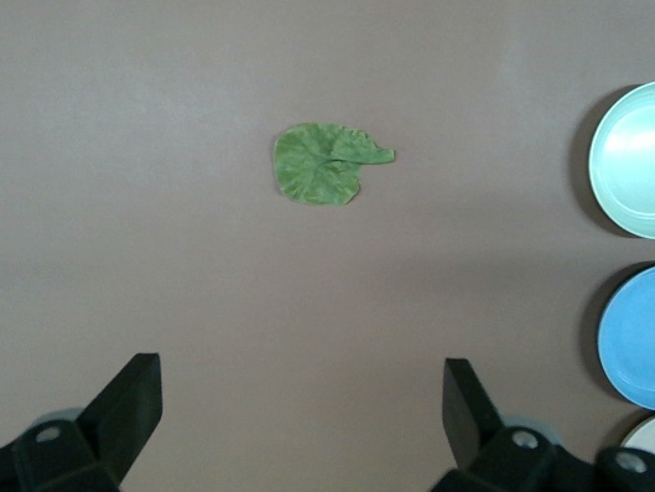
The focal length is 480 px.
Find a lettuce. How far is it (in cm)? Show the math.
Location: (323, 162)
Endpoints: (329, 205), (336, 126)
Apparent size = √((336 - 329)² + (205 - 126)²) = 79 px
Real size ≈ 10.0 cm
Depth = focal length × real size / apparent size = 480 × 10.0 / 79 = 60.8 cm
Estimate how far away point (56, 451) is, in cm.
10.4
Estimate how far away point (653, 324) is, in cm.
62.6
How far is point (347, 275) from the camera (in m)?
0.62
